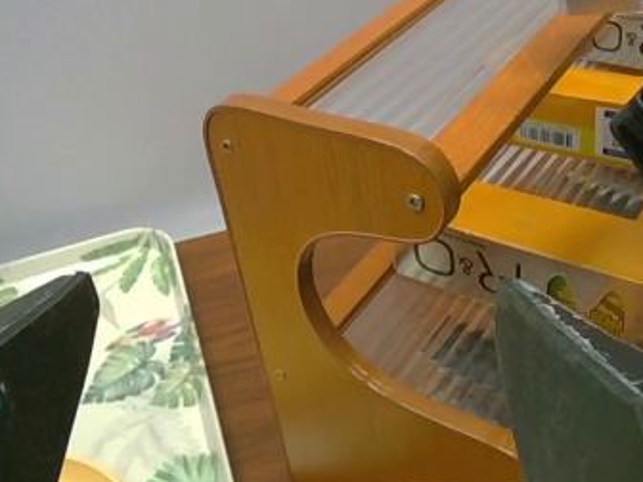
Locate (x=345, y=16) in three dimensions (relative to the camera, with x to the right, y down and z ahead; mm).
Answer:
(22, -208, 677)

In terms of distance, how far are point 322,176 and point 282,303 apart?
0.083 meters

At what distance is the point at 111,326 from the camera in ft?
2.108

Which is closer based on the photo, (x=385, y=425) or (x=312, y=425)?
(x=385, y=425)

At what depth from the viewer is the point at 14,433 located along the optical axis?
0.366ft

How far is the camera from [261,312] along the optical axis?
35.2 centimetres

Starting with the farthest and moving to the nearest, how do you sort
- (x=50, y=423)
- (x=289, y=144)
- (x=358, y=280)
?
(x=358, y=280) > (x=289, y=144) > (x=50, y=423)

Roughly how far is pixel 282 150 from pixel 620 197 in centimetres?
26.4

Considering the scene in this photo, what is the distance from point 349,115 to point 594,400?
21.2cm

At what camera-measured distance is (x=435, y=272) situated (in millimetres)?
392

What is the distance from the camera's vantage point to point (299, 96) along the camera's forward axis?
0.306 metres

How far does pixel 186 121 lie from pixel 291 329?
408mm

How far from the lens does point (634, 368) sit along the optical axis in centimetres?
9.9

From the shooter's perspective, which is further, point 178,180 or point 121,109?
point 178,180

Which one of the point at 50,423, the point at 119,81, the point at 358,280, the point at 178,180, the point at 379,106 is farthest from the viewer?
the point at 178,180

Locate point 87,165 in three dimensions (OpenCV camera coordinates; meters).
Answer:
(-0.222, -0.072, 0.707)

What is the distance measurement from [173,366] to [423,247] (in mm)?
284

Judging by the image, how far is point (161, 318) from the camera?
0.643 m

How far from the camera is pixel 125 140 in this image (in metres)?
0.701

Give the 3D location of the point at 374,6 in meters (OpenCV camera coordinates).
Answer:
(0.049, -0.218, 0.677)

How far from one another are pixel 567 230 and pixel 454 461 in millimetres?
119

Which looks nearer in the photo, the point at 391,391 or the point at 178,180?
the point at 391,391

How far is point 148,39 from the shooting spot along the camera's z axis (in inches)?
25.54
